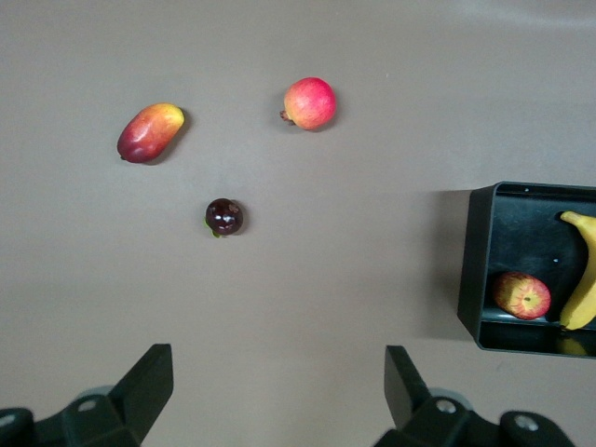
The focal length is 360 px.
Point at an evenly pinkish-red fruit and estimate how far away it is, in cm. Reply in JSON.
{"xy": [309, 100], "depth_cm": 52.6}
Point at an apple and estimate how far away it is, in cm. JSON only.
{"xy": [520, 293], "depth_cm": 53.7}
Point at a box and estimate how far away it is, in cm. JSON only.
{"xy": [516, 233], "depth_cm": 59.5}
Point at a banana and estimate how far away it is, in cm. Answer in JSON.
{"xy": [578, 312], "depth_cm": 56.9}
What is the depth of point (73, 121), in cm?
62.2
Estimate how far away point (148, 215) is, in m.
0.630
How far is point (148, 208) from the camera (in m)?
0.628
